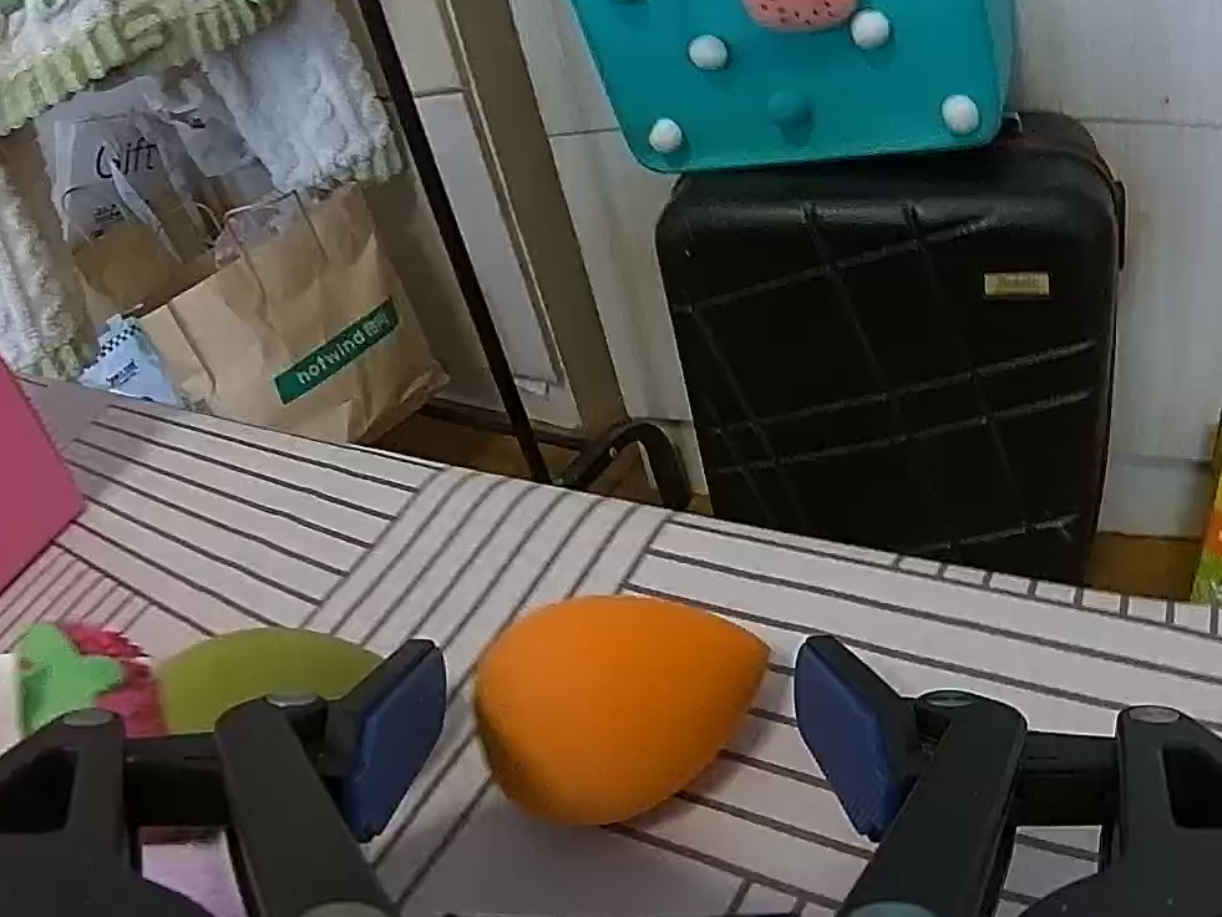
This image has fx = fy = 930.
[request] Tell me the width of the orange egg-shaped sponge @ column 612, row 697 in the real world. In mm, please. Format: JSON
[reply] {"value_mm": 45}
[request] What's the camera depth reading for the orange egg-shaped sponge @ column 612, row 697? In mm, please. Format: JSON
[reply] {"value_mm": 140}
